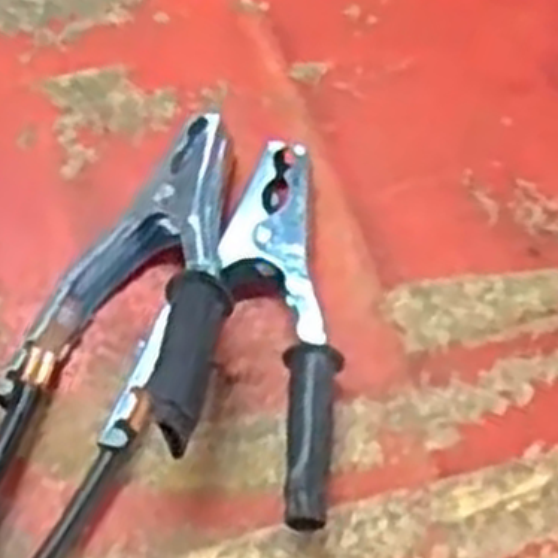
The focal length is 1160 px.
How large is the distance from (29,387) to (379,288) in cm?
13.7

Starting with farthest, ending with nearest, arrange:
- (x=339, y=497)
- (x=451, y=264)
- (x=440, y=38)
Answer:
(x=440, y=38) → (x=451, y=264) → (x=339, y=497)

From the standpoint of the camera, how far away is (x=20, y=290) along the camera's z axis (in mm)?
439

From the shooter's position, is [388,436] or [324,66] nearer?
[388,436]

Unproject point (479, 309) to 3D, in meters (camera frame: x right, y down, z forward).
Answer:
(0.075, 0.011, 0.444)

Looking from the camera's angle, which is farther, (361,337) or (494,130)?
(494,130)

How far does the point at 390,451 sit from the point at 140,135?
165mm

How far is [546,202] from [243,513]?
0.174 metres

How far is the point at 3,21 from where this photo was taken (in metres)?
0.502

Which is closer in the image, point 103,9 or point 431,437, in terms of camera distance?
point 431,437

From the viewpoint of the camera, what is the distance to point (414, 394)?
42.7cm

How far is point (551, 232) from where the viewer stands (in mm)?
462

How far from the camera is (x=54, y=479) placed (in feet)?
1.339

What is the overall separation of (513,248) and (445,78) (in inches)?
3.37

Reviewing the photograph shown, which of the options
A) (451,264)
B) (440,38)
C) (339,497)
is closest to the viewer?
(339,497)

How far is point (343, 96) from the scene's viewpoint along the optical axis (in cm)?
49.0

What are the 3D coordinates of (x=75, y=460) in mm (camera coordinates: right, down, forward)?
(-73, 65, 414)

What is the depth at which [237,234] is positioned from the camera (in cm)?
43.6

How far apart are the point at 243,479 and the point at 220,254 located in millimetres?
83

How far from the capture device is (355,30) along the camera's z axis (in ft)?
1.657

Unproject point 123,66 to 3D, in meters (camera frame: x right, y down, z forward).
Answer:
(-0.067, -0.092, 0.493)

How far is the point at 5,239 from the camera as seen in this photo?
17.69 inches

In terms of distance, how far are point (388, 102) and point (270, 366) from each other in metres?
0.130
